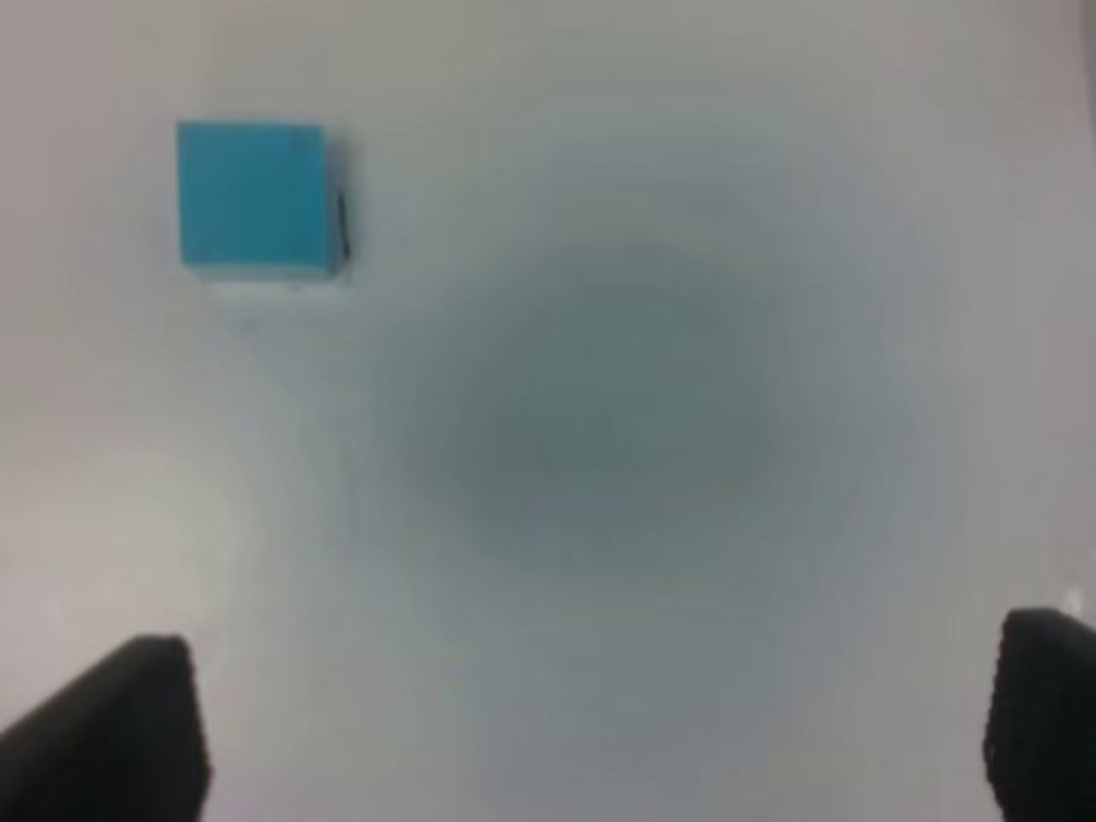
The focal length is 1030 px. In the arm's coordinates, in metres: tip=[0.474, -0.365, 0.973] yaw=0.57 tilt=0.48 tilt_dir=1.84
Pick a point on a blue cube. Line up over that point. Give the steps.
Blue cube: at (254, 196)
Spot straight below the gripper: (457, 557)
Gap right in the image ≈ -0.059 m
Gap up in the image ≈ 0.106 m
Image right, in the arm's axes = (cos(yaw), sin(yaw)) = (cos(0.57), sin(0.57)) = (0.842, 0.540)
Image up, in the arm's axes = (-sin(yaw), cos(yaw)) = (-0.540, 0.842)
Move = gap right × image right + gap up × image up = -0.059 × (0.842, 0.540) + 0.106 × (-0.540, 0.842) = (-0.107, 0.057) m
New position = tip + move = (0.474, -0.365) + (-0.107, 0.057) = (0.367, -0.308) m
Distance to move = √((-0.107)² + 0.057²) = 0.121 m
Lined up before the move (within 0.02 m)? 0.121 ≥ 0.02, so no
